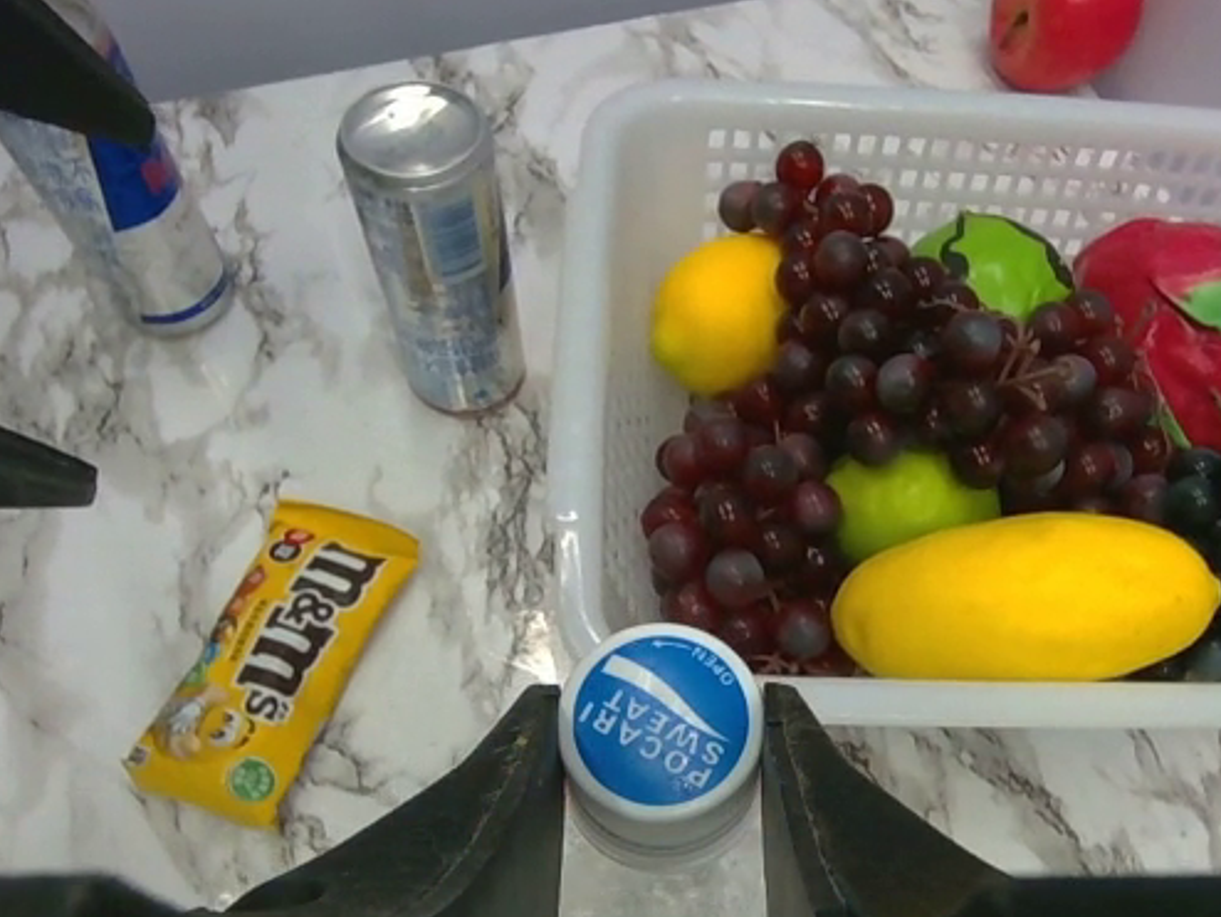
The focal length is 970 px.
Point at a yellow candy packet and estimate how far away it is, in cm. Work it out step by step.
Location: (223, 750)
Opposite edges: (193, 803), (351, 515)
Apparent size = sqrt((351 - 193)**2 + (803 - 515)**2) = 328 px
Real size ~ 12.4 cm
Depth = focal length * real size / apparent size = 970 * 12.4 / 328 = 36.7 cm
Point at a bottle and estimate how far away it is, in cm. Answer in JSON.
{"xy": [663, 715], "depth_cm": 13.2}
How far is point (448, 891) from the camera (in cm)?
7.8
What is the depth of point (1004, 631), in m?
0.294
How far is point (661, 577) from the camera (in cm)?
34.7
